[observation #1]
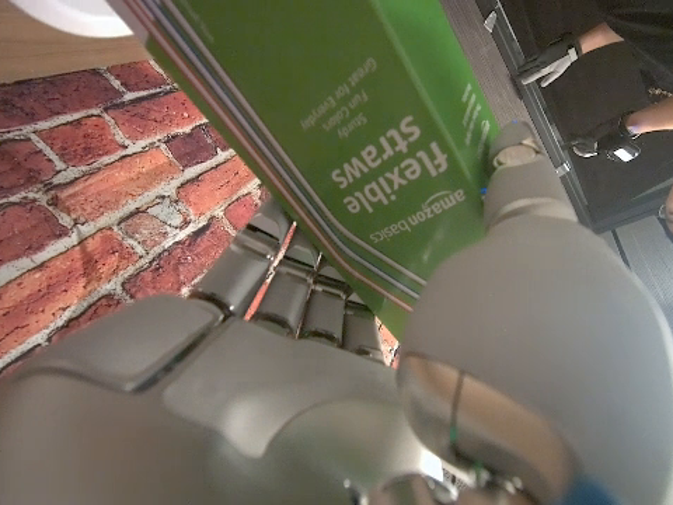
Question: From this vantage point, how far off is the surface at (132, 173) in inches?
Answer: around 20.4 in

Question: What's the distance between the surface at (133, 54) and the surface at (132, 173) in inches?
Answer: around 7.8 in

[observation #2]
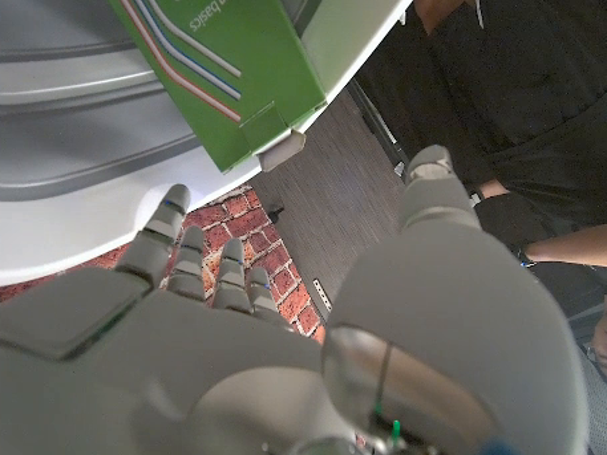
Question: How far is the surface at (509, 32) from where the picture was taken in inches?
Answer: around 28.0 in

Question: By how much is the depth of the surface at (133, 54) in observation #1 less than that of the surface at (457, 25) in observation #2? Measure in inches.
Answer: 8.4 in

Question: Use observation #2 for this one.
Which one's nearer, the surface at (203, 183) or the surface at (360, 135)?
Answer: the surface at (203, 183)

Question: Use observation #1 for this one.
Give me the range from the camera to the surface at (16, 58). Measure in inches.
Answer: around 17.2 in

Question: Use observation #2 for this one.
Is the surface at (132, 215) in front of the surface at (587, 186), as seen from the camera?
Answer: yes

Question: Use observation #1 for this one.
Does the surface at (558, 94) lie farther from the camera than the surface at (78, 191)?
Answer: yes

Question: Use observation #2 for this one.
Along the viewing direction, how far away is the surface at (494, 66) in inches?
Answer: around 30.0 in

